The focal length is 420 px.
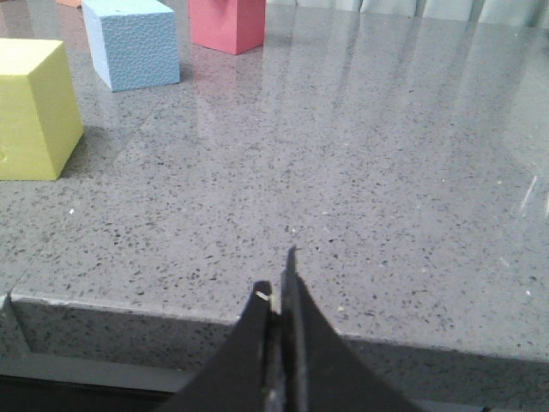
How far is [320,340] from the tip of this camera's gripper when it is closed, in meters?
0.035

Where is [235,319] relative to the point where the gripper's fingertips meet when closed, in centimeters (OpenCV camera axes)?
(-1.8, 1.9, 5.7)

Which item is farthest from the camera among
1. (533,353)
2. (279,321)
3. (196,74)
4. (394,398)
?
(196,74)

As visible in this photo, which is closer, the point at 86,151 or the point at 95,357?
the point at 95,357

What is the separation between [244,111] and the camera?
0.341 m

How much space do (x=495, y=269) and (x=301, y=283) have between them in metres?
0.141

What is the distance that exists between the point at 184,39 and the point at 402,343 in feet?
1.414

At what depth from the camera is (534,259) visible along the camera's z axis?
0.216 meters

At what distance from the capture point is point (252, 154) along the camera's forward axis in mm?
284

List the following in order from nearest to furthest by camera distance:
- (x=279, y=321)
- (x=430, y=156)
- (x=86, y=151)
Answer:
(x=279, y=321)
(x=86, y=151)
(x=430, y=156)

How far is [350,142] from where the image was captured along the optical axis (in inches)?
12.12

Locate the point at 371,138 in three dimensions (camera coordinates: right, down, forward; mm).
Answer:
(75, -43, 315)

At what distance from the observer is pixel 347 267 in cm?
20.2

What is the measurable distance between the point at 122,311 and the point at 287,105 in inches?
9.17

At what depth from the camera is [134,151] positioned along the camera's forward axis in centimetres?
27.7

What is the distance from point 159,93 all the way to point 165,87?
1.6 cm

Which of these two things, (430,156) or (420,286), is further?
(430,156)

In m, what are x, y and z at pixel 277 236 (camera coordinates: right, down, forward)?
(0.003, 0.021, 0.217)

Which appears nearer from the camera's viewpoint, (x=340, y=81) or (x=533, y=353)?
(x=533, y=353)

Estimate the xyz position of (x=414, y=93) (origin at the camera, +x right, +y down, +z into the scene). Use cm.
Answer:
(13.5, -9.7, 40.0)

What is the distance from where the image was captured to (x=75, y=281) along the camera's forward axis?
0.184 m

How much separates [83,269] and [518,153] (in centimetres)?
29.8

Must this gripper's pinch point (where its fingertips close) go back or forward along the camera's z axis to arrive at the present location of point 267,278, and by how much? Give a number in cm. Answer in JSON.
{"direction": "forward", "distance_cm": 7.6}

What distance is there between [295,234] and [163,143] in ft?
0.406

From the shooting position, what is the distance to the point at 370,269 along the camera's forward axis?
202 mm

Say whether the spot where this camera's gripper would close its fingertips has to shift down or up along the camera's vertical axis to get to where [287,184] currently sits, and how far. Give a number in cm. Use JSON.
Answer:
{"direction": "up", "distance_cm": 3.9}

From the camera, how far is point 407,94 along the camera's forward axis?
394mm
